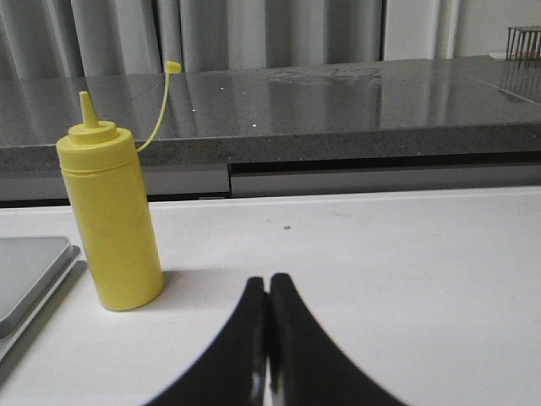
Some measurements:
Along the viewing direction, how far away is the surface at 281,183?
61.1 cm

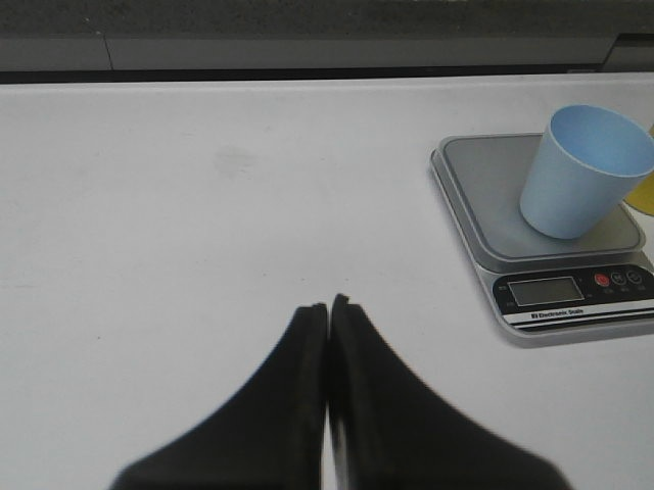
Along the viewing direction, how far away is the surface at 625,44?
63.0 cm

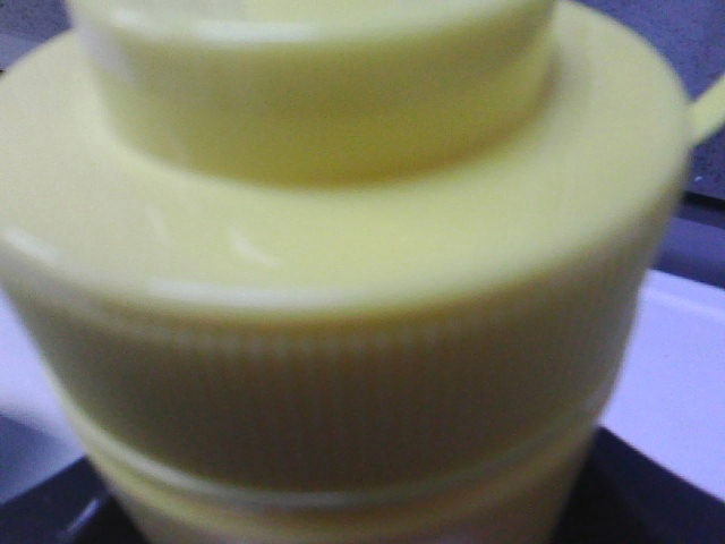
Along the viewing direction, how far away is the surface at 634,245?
14.0 cm

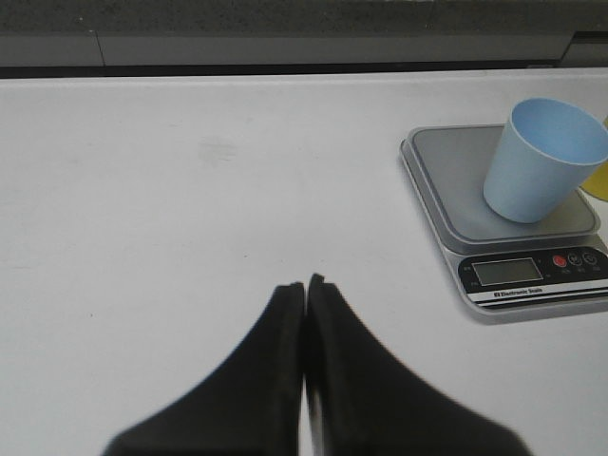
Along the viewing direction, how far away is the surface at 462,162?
44.4 cm

